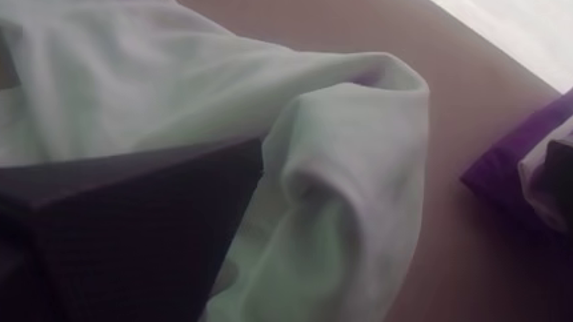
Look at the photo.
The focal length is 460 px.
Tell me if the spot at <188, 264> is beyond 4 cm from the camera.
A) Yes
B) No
A) Yes
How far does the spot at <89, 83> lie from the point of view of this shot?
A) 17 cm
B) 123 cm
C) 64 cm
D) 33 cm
D) 33 cm
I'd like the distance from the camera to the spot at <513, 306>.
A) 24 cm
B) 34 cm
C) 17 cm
B) 34 cm
